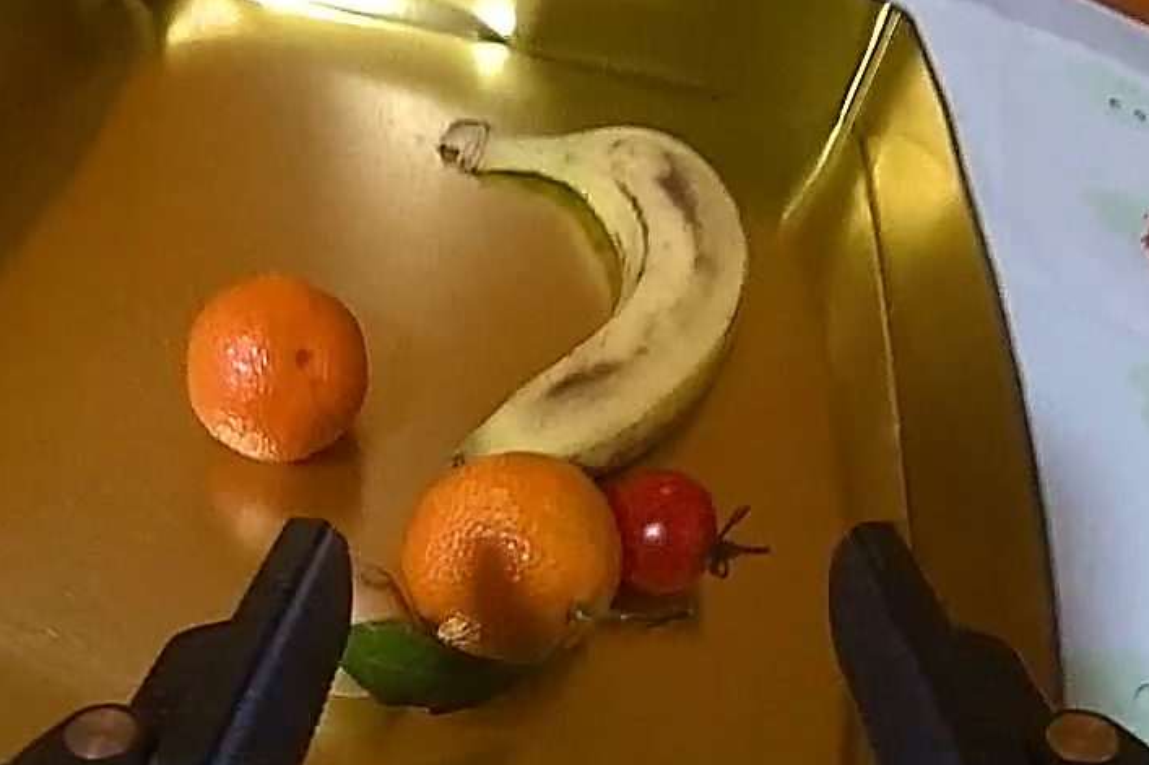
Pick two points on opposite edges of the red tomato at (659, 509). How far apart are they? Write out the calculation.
Actual size ≈ 2.5 cm
Edges: (639, 470), (696, 579)
Size in the image = √((696 − 639)² + (579 − 470)²) = 123 px
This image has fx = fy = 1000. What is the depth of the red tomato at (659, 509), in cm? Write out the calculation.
Depth = focal length × actual size ÷ size in the image = 1000 × 2.5 ÷ 123 = 20.3 cm
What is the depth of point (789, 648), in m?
0.208
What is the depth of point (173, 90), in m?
0.290
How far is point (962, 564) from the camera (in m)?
0.199
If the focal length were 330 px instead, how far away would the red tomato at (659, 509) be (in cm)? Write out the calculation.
Depth = focal length × actual size ÷ size in the image = 330 × 2.5 ÷ 123 = 6.7 cm
